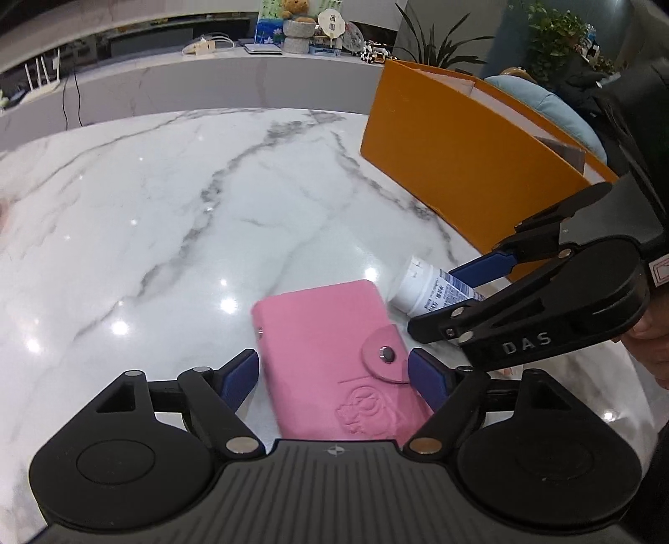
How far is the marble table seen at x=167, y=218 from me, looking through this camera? Approximately 21.7 cm.
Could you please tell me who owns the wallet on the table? I can't tell from the photo who owns it.
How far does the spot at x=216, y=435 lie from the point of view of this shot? Approximately 6.3 cm.
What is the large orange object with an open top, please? An open box
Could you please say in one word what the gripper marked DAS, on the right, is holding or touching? Bottle
